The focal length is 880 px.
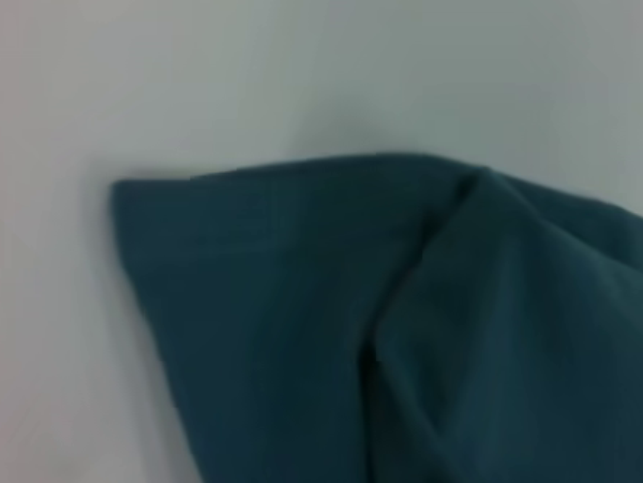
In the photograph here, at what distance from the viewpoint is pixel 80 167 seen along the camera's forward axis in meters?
0.196

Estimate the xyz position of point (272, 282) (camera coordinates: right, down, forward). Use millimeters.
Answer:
(-12, 10, 214)

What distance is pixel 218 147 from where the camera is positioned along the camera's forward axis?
0.217 metres

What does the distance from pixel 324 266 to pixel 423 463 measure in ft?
0.180

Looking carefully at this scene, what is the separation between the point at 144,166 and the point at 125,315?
0.036 m

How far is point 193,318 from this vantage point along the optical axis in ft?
0.657

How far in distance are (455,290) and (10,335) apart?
10.0cm

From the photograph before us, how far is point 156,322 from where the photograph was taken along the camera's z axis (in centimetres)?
19.5

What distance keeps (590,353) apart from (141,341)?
0.109 metres

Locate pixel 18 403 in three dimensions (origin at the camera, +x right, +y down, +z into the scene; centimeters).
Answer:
(-6.1, 3.3, 17.8)

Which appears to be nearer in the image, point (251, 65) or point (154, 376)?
point (154, 376)

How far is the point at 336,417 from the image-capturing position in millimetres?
207

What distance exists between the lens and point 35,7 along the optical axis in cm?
19.9

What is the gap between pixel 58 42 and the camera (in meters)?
0.200

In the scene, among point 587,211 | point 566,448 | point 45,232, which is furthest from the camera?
point 587,211

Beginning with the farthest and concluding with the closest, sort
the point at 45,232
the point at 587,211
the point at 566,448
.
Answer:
the point at 587,211, the point at 566,448, the point at 45,232

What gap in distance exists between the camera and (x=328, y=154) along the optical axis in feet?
0.774

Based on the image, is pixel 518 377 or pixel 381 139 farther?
pixel 381 139

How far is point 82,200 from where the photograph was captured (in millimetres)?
195

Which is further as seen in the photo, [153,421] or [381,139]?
[381,139]

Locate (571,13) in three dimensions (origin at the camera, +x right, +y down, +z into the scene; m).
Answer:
(0.087, -0.079, 0.311)

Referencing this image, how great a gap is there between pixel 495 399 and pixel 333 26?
112mm
